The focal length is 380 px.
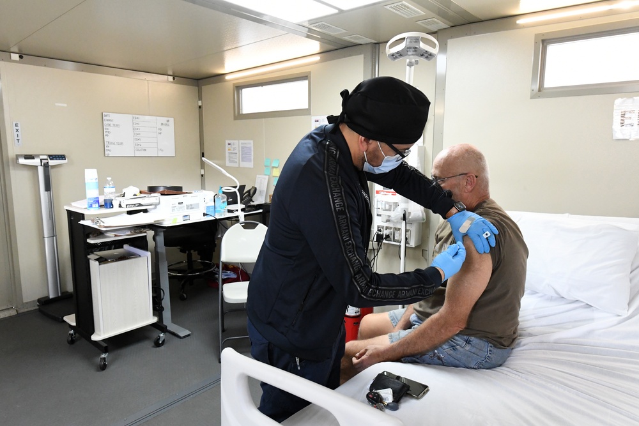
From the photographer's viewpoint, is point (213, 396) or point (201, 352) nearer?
point (213, 396)

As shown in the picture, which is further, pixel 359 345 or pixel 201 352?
pixel 201 352

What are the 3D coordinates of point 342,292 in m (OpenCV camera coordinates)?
(0.06, 0.22, 1.02)

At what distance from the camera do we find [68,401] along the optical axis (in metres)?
2.14

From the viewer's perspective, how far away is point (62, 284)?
3.65 metres

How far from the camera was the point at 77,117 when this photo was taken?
359 cm

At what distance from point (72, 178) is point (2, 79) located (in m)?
0.95

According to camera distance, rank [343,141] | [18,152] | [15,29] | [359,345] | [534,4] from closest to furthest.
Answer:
1. [343,141]
2. [359,345]
3. [534,4]
4. [15,29]
5. [18,152]

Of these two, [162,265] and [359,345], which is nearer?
[359,345]

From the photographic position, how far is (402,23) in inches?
95.4

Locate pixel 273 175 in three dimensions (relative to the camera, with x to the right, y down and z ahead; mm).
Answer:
(-453, -367, 3768)

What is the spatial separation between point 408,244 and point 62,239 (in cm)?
321

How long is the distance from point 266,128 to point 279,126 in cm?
19

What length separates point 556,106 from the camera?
2.21 m

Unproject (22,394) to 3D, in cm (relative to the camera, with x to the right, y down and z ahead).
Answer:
(-173, 105, 221)

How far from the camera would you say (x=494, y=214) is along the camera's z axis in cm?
149

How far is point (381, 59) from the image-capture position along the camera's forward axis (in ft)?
9.59

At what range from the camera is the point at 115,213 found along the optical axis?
8.93 ft

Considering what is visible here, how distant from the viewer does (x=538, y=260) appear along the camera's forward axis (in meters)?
2.00

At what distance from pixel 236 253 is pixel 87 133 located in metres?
2.12

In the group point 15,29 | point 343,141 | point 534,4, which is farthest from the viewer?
point 15,29

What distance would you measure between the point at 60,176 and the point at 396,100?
3.61 m

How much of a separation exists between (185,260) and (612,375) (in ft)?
13.4
